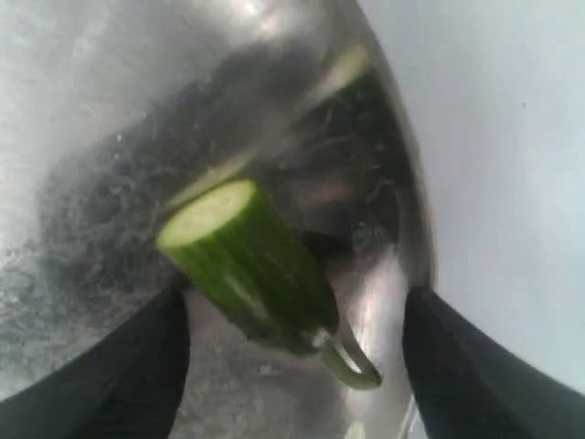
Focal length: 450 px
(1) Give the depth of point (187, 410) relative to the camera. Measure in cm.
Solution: 12.6 cm or so.
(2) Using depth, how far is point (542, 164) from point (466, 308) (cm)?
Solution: It's about 5.6 cm.
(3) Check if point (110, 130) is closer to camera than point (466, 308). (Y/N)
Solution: Y
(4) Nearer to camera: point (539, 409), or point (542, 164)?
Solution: Point (539, 409) is nearer.
